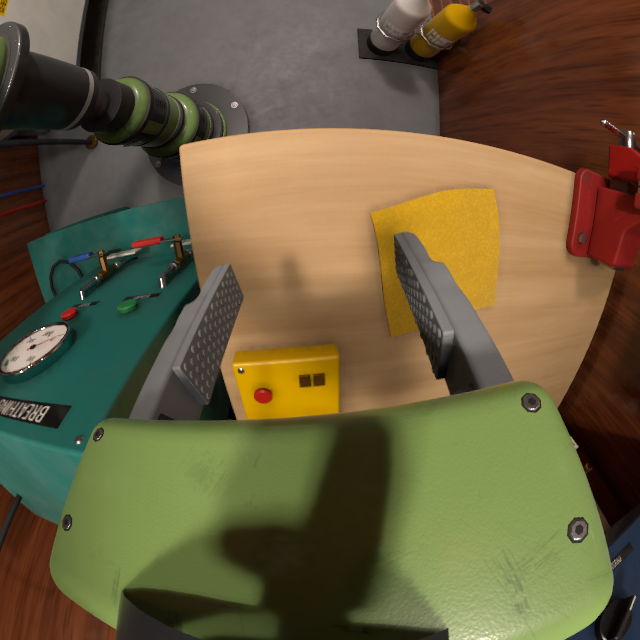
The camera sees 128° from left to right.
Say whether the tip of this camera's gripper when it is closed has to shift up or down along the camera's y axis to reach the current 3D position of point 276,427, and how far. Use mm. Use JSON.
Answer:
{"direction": "down", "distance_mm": 49}

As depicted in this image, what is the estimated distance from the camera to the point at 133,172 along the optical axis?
90.4 centimetres

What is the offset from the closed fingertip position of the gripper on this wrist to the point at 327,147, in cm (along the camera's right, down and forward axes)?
(1.0, -12.8, 8.5)

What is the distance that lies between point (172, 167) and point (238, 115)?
319 millimetres

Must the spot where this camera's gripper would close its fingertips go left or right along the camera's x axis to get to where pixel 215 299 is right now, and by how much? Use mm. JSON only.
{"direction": "left", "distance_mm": 42}

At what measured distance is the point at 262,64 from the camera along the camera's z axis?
765 millimetres

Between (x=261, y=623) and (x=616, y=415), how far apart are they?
71.5cm

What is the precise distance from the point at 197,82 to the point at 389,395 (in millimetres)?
1237

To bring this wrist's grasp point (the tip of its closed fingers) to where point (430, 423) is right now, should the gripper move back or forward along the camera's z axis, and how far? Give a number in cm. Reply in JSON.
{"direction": "back", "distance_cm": 10.1}

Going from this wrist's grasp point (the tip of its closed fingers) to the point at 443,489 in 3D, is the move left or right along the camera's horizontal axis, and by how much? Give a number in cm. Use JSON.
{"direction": "right", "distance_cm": 2.1}

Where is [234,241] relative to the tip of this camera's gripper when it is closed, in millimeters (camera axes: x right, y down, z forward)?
(-80, -47, 120)

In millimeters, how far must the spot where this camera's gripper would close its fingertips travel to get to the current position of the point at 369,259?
156

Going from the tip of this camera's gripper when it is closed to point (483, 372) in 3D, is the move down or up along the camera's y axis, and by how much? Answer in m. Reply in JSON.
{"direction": "down", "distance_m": 0.042}

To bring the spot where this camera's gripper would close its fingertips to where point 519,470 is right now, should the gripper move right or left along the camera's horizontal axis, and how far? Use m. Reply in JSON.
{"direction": "right", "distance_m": 0.034}

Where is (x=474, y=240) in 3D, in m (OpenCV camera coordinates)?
(0.173, -0.089, 0.279)

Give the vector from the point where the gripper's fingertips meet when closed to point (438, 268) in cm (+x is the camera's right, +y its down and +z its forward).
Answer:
(4.7, 1.0, -4.6)

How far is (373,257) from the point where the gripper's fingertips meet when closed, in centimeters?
15.7

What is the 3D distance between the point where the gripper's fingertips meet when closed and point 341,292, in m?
0.16

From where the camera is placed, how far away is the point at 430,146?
231 mm

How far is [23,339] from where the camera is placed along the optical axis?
21.5 centimetres
